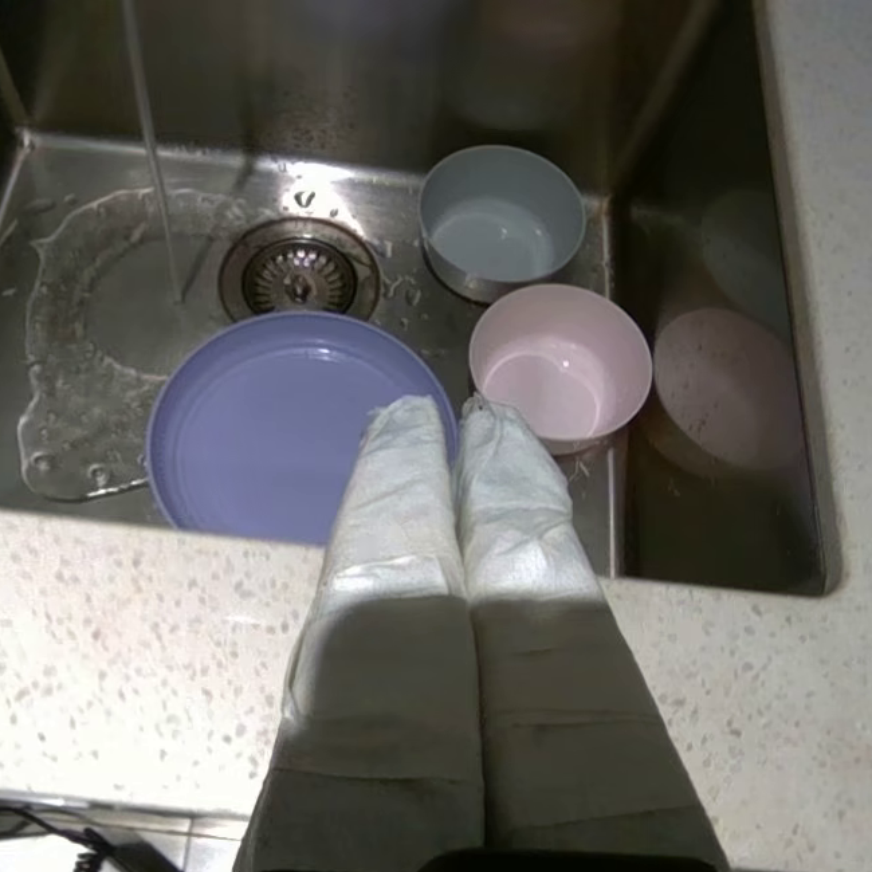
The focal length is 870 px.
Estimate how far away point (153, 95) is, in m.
0.63
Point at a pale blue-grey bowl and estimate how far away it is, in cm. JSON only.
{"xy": [502, 222], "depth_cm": 65.3}
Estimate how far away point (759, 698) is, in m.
0.31
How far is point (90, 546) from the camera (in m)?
0.32
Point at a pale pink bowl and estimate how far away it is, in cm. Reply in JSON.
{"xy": [561, 366], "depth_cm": 60.4}
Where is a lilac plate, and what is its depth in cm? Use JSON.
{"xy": [271, 421], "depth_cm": 58.2}
